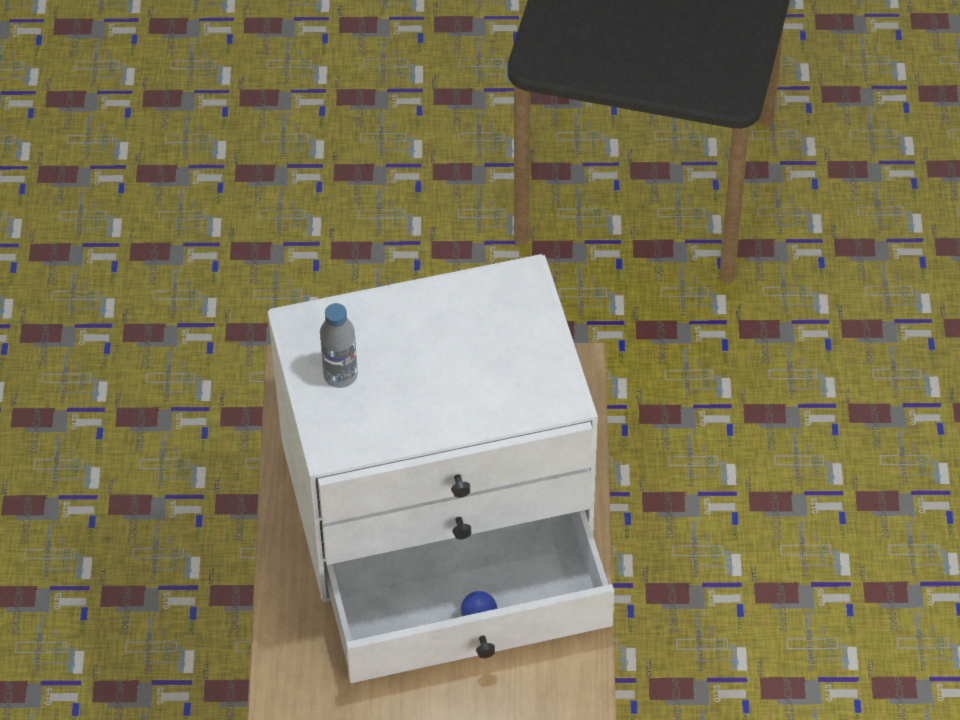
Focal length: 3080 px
Operator: What distance is the bottle seen at <338, 347> from the camera at in feet? Answer in a sentence.
Robot: The bottle seen at <338, 347> has a depth from the camera of 13.7 ft.
Operator: Is the spot at <759, 93> in front of the spot at <562, 618>, as seen from the camera? True or false?
Robot: false
Operator: Does the spot at <459, 623> lie beyond 10 ft of the camera? True or false?
Robot: true
Operator: What's the camera's distance to the spot at <664, 306> in feet? Answer in a sentence.
Robot: As far as I can tell, the spot at <664, 306> is 18.1 ft from the camera.
Operator: How much further from the lens than the spot at <390, 668> is the spot at <764, 531> in feet? Answer in a sentence.
Robot: Compared with the spot at <390, 668>, the spot at <764, 531> is farther from the lens by 2.9 ft.
Operator: I'd like the distance from the camera to the spot at <500, 570>. Measure in feet. Answer in a sentence.
Robot: Measured from the camera, the spot at <500, 570> is 14.6 ft away.
